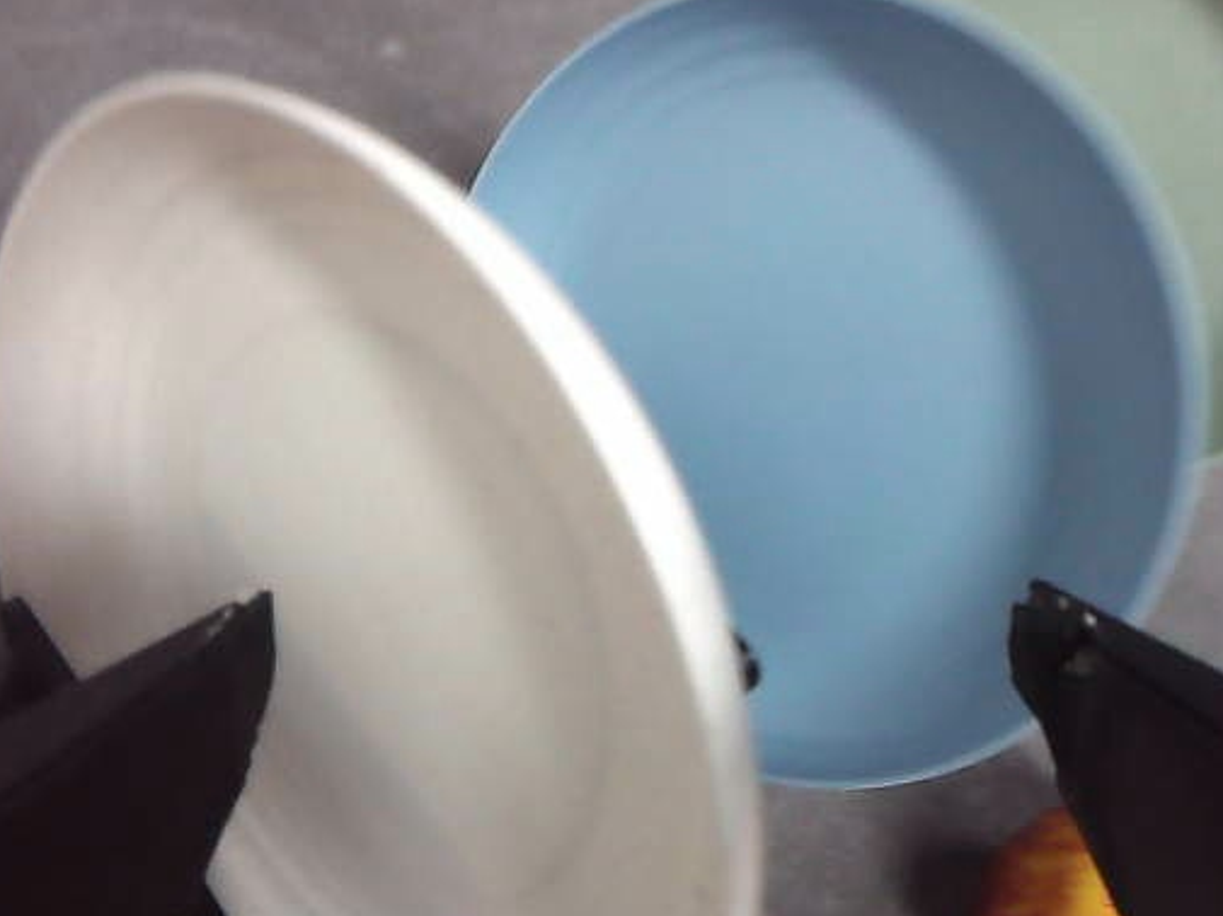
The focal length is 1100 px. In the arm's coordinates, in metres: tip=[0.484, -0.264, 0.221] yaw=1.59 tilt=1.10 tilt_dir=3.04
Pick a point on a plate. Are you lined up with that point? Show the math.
Plate: pixel (316, 546)
Going straight down, the gripper lands at: (543, 912)
Gap right in the image ≈ -0.051 m
Gap up in the image ≈ 0.068 m
Image right, in the arm's axes = (cos(yaw), sin(yaw)) = (cos(1.59), sin(1.59)) = (-0.019, 1.000)
Image up, in the arm's axes = (-sin(yaw), cos(yaw)) = (-1.000, -0.019)
Move = gap right * image right + gap up * image up = -0.051 * (-0.019, 1.000) + 0.068 * (-1.000, -0.019) = (-0.067, -0.052) m
Target = tip + move = (0.484, -0.264) + (-0.067, -0.052) = (0.417, -0.316) m
Length of the move = sqrt((-0.067)^2 + (-0.052)^2) = 0.085 m
Lined up (within 0.02 m)? 0.085 >= 0.02, so no
